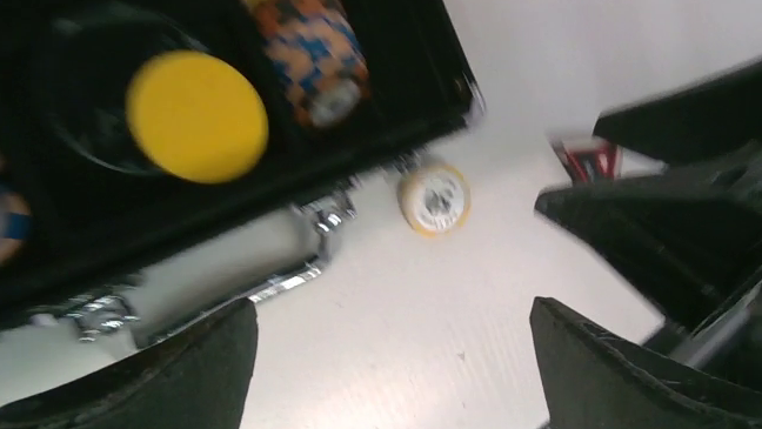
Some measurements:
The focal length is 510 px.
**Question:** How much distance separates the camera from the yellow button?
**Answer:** 20 cm

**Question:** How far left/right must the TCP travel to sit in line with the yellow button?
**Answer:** left 8 cm

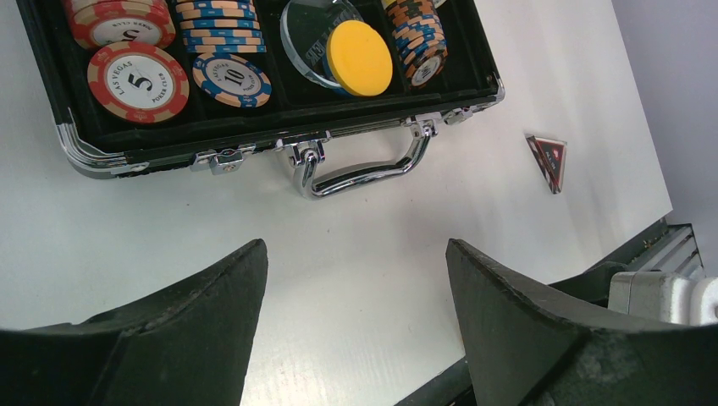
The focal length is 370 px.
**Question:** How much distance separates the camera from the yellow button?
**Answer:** 23 cm

